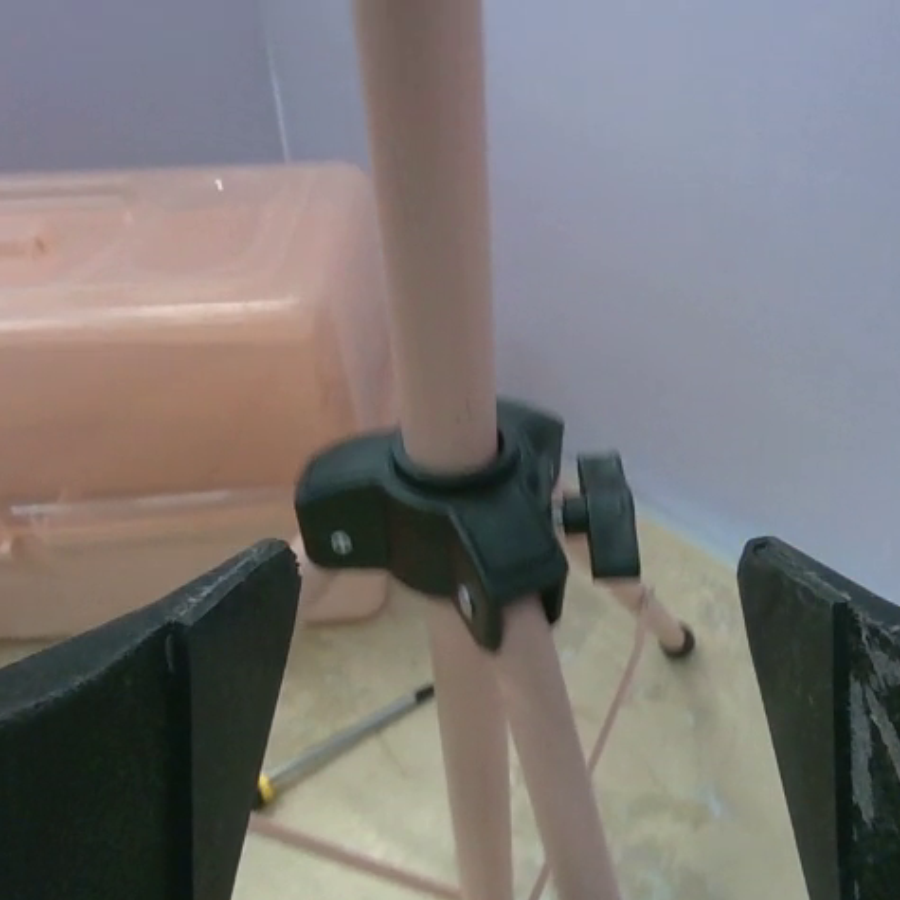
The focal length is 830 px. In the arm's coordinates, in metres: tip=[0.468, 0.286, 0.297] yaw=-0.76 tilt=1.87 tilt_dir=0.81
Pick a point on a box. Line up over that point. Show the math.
Box: at (46, 360)
Where the gripper would land: (517, 589)
Error right in the image ≈ -0.212 m
Error up in the image ≈ 0.213 m
Image right, in the arm's axes = (cos(yaw), sin(yaw)) = (cos(-0.76), sin(-0.76)) = (0.725, -0.689)
Image up, in the arm's axes = (-sin(yaw), cos(yaw)) = (0.689, 0.725)
Move = error right × image right + error up × image up = -0.212 × (0.725, -0.689) + 0.213 × (0.689, 0.725) = (-0.007, 0.300) m
Target = tip + move = (0.468, 0.286) + (-0.007, 0.300) = (0.461, 0.586) m
Distance to move = √((-0.007)² + 0.300²) = 0.300 m
Already lined up (within 0.02 m)? 0.300 ≥ 0.02, so no
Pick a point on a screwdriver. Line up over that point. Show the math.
Screwdriver: at (307, 762)
Where the gripper would land: (517, 589)
Error right in the image ≈ -0.107 m
Error up in the image ≈ 0.145 m (measured parallel to the ground, though from here the point appears below the landing spot)
Image right, in the arm's axes = (cos(yaw), sin(yaw)) = (cos(-0.76), sin(-0.76)) = (0.725, -0.689)
Image up, in the arm's axes = (-sin(yaw), cos(yaw)) = (0.689, 0.725)
Move = error right × image right + error up × image up = -0.107 × (0.725, -0.689) + 0.145 × (0.689, 0.725) = (0.022, 0.179) m
Target = tip + move = (0.468, 0.286) + (0.022, 0.179) = (0.490, 0.465) m
Distance to move = √(0.022² + 0.179²) = 0.180 m
Already lined up (within 0.02 m)? 0.180 ≥ 0.02, so no
